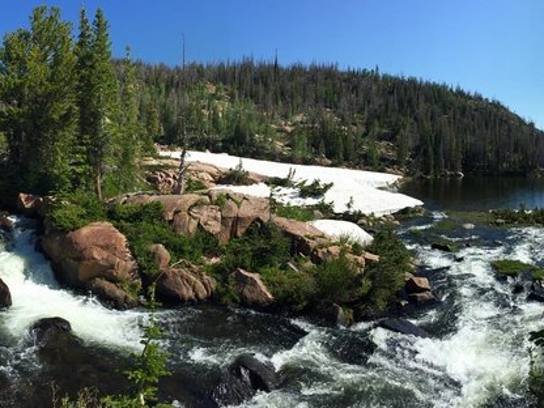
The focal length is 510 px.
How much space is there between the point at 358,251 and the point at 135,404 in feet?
63.0

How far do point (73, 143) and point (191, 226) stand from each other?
13382 millimetres

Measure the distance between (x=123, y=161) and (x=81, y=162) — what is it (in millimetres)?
5983

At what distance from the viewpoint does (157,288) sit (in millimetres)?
21884

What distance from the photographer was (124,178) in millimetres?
38081

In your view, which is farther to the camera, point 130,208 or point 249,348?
point 130,208

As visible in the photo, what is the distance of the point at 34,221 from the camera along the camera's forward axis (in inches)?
1068

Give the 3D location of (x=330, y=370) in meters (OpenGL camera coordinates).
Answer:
(1.73, -5.16, -16.19)

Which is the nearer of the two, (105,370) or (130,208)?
(105,370)

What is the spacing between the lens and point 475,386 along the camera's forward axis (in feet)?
51.1

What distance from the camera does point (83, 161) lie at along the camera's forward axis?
105 ft

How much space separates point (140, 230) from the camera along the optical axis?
23506 millimetres

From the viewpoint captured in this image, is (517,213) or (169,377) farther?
(517,213)

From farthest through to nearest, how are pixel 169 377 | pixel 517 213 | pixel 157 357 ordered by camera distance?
1. pixel 517 213
2. pixel 169 377
3. pixel 157 357

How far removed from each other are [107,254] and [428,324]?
13.4 m

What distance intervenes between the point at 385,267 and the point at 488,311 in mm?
4253

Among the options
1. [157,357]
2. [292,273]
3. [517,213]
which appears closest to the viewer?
[157,357]

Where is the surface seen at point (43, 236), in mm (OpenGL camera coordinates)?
(-11336, -1590, -24115)

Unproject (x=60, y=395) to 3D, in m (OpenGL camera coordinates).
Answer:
(-5.79, -5.25, -13.35)

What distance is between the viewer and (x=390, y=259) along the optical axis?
24.6 meters

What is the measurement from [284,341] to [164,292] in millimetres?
6200

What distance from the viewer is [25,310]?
19.1 meters

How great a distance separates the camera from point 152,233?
23640 mm
